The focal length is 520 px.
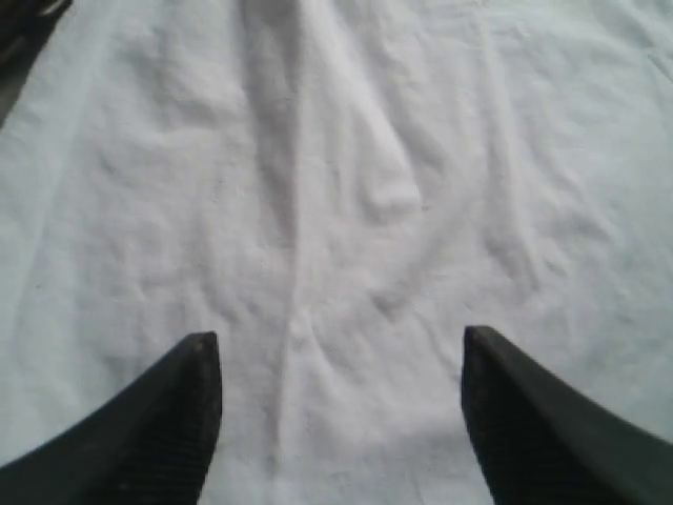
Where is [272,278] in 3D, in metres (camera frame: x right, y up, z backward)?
(-0.026, -0.021, -0.216)

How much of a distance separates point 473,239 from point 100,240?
6.56 inches

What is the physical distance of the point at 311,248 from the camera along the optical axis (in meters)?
0.23

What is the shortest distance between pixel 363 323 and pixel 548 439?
0.483ft

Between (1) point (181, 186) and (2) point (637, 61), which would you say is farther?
(2) point (637, 61)

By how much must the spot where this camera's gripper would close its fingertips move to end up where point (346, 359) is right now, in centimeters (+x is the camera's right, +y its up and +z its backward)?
(0.3, -2.2, -9.6)

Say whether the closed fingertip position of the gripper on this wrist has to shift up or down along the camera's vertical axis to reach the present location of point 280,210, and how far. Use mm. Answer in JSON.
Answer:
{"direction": "up", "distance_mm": 40}

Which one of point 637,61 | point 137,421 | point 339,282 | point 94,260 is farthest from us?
point 637,61

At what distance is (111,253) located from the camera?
0.20m

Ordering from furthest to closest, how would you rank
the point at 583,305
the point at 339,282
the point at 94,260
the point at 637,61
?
the point at 637,61, the point at 583,305, the point at 339,282, the point at 94,260

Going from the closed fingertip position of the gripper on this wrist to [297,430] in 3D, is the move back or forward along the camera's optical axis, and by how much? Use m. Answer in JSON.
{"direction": "forward", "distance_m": 0.081}

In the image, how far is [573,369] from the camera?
0.25 meters

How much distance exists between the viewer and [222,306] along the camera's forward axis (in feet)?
0.68

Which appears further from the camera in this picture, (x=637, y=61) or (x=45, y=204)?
(x=637, y=61)

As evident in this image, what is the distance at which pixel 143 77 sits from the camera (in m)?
0.23

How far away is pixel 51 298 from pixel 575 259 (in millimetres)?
241

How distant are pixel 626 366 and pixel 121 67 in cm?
27.5

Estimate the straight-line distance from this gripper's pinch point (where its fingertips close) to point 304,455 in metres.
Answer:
0.10

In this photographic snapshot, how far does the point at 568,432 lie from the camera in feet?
0.24

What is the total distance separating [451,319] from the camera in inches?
9.31

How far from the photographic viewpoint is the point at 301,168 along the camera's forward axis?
9.29 inches

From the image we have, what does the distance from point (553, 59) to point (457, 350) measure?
7.31 inches

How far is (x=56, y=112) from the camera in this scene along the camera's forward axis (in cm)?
21.1

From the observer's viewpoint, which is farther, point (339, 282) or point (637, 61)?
point (637, 61)

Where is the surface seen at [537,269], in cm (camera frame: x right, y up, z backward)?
(10.2, -2.0, -26.1)

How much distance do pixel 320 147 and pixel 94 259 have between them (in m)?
0.11

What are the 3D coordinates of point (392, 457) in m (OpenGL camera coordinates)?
(0.023, -0.091, -0.209)
